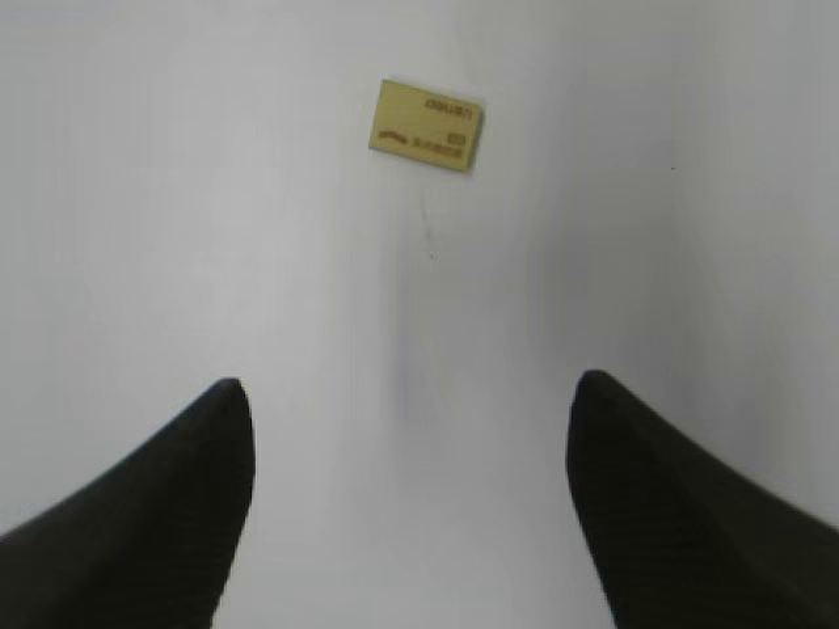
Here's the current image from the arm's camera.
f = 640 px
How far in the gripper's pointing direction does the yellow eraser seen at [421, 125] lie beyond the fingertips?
9.5 cm.
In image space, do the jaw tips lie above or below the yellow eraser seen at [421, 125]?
Below.
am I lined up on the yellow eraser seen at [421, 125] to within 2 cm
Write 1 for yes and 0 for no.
0
